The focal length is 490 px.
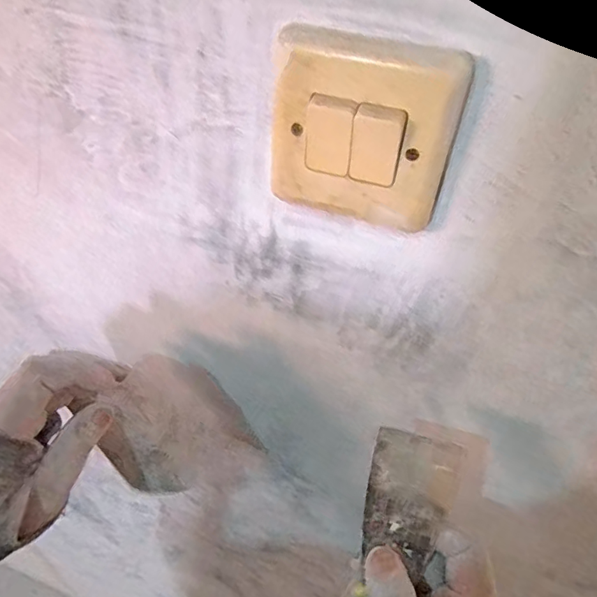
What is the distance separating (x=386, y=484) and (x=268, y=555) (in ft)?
1.185

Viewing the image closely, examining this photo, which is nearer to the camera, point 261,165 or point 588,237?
point 588,237

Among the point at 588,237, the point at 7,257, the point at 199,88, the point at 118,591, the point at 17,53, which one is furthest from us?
the point at 118,591

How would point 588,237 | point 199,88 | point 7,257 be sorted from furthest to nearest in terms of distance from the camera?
point 7,257, point 199,88, point 588,237

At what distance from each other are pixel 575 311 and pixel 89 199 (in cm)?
28.6

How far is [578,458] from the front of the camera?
297mm

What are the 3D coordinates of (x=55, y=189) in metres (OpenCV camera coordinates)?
(-0.156, -0.070, 0.314)

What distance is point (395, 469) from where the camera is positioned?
27.5 centimetres

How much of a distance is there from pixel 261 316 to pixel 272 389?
0.075 meters

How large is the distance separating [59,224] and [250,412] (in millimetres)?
199

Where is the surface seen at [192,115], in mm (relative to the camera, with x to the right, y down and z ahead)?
(-53, -92, 246)

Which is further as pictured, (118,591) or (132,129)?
(118,591)

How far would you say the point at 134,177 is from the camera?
11.24 inches

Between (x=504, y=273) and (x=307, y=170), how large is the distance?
0.355ft

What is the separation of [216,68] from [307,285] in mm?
125

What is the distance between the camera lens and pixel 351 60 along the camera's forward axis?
0.645ft

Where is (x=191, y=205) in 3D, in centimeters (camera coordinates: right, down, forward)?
(-6.2, -5.4, 28.4)

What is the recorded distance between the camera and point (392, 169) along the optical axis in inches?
8.35

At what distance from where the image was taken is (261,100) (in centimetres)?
22.7

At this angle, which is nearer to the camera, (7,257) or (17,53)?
(17,53)

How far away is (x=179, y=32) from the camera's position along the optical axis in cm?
22.2

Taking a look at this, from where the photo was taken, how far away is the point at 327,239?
10.30 inches

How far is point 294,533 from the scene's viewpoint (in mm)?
512
